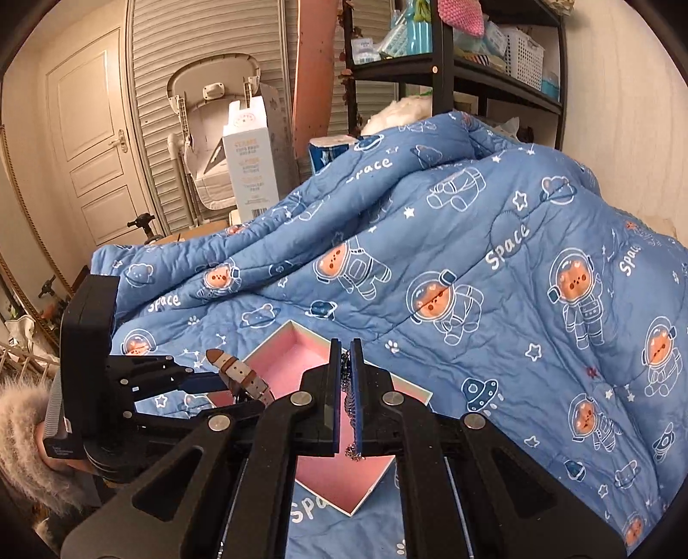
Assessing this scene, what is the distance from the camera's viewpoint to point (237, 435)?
6.5cm

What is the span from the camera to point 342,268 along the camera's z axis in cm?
35.7

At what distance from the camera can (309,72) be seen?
597mm

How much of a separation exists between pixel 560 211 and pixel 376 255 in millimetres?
249

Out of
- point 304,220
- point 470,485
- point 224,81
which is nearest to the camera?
point 470,485

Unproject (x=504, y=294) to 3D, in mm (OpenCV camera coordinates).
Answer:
(206, 21, 293)

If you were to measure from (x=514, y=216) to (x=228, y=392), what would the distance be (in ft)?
1.299

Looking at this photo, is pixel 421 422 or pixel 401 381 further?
pixel 401 381

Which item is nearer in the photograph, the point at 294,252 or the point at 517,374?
the point at 517,374

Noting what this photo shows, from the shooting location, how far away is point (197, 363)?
1.070ft

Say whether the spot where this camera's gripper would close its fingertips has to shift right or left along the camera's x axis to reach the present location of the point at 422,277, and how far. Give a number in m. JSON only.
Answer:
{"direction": "right", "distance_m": 0.099}

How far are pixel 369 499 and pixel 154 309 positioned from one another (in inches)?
17.08

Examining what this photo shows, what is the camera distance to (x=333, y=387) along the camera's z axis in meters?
0.087

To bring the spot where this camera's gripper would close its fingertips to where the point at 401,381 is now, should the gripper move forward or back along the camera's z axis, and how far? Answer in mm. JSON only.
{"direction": "forward", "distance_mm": 132}

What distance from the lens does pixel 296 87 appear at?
583 millimetres

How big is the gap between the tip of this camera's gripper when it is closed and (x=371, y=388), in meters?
0.042

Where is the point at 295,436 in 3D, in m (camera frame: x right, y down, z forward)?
(-0.014, 0.047, 0.067)

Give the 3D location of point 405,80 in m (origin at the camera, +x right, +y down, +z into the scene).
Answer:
(0.215, -0.686, 0.716)

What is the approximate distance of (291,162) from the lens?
72.0 centimetres

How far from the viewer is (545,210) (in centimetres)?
24.7

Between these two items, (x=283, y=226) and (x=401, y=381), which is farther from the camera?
(x=283, y=226)

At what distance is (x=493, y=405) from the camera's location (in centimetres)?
26.4

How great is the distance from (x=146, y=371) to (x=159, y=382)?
17mm

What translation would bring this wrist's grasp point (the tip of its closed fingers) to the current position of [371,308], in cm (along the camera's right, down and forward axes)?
(3.7, 0.7, 23.2)

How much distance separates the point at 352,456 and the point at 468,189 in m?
0.336

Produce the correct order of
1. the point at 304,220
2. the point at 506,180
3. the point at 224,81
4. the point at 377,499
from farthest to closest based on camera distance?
1. the point at 224,81
2. the point at 304,220
3. the point at 506,180
4. the point at 377,499
